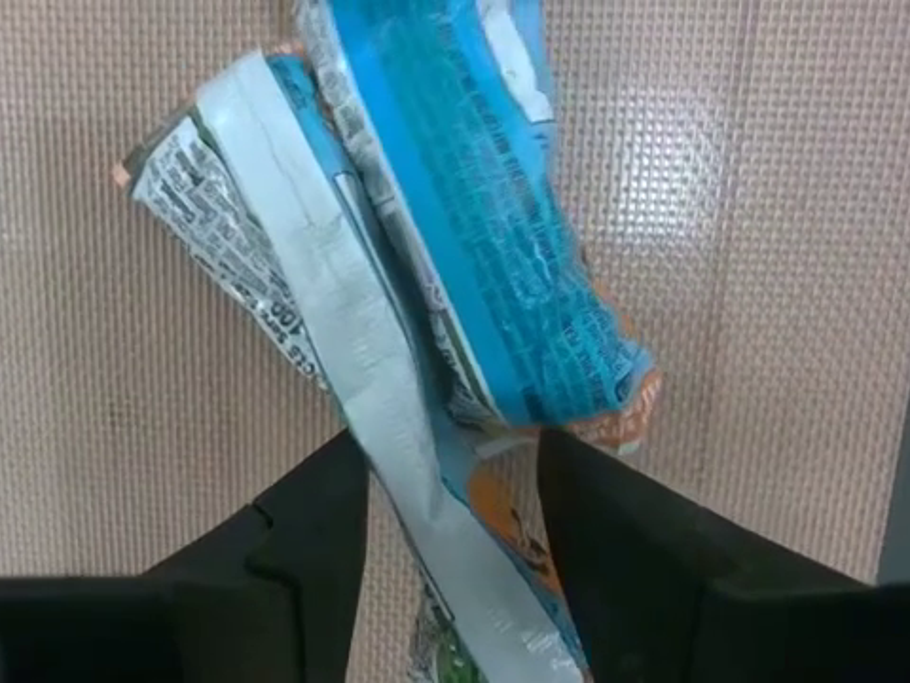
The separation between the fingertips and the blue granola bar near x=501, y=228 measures 4 cm.
